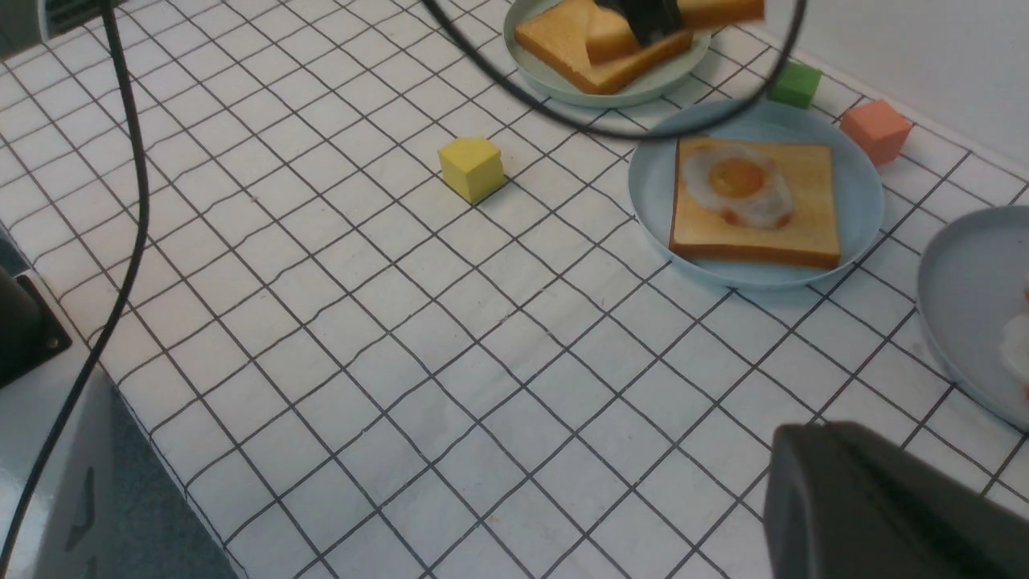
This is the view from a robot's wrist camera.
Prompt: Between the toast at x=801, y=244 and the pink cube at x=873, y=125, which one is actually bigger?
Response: toast

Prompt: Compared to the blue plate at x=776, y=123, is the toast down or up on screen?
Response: down

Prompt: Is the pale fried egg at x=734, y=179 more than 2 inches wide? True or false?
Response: true

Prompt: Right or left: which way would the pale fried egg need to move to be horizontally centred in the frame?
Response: left

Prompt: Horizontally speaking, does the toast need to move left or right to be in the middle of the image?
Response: left

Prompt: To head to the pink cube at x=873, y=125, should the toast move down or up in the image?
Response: up

